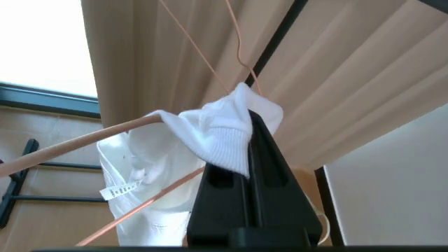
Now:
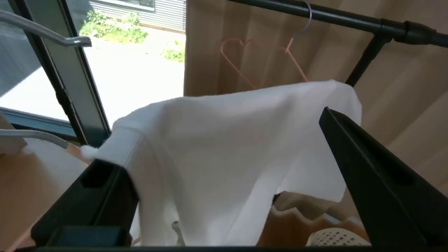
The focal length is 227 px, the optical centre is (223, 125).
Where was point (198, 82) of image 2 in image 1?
[107, 15]
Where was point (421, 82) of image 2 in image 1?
[362, 29]
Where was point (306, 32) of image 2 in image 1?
out of view
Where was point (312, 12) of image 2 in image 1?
out of view
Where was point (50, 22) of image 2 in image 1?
out of view
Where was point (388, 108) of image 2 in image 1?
[328, 58]
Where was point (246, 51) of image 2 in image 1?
out of view
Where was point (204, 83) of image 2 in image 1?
[115, 18]
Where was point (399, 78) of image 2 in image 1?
[342, 24]
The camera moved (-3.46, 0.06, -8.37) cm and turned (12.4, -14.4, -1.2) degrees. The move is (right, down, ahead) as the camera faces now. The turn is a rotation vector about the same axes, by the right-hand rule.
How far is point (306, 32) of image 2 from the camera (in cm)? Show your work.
In image 1: out of view, so can't triangulate
Depth ≈ 45.9 cm
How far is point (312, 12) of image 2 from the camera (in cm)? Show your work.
In image 1: out of view, so can't triangulate
Depth ≈ 41.3 cm
